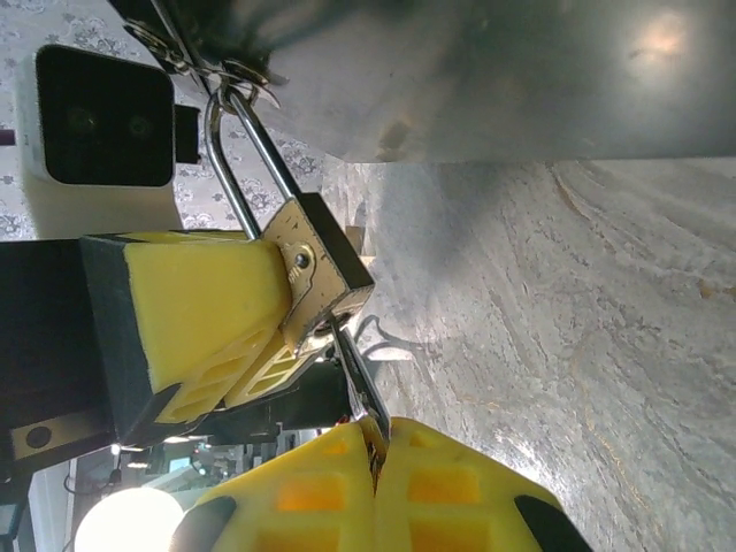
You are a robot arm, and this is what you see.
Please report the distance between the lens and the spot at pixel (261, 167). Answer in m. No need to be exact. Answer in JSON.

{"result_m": 0.62}

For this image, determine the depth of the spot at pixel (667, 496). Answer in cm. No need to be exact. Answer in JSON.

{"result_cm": 11}

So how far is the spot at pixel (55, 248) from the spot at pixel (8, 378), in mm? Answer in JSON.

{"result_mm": 37}

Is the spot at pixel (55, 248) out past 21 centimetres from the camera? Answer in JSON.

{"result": false}

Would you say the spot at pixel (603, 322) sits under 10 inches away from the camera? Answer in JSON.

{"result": true}

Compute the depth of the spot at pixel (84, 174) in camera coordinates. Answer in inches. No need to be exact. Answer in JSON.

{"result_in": 6}

